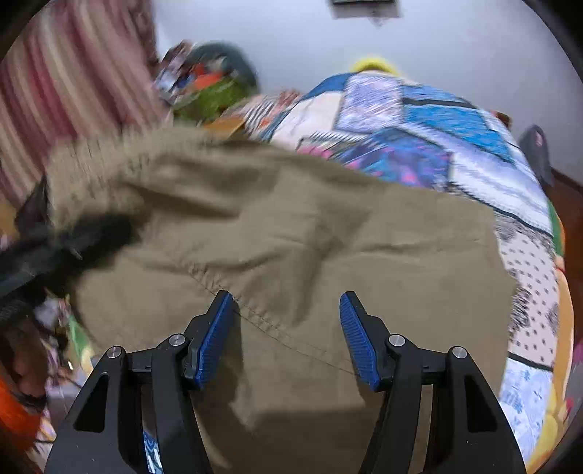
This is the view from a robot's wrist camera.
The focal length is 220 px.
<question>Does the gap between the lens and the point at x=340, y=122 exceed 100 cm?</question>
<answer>Nope</answer>
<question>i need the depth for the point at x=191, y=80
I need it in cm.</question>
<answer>Around 121.1 cm</answer>
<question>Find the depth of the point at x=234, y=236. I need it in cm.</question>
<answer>Around 14.6 cm</answer>
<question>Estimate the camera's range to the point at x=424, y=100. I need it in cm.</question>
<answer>Around 42.4 cm</answer>
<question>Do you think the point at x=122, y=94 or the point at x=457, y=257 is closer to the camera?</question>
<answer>The point at x=457, y=257</answer>
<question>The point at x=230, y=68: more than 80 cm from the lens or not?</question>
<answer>Yep</answer>
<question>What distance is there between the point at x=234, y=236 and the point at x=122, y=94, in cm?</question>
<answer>Around 182.6 cm</answer>
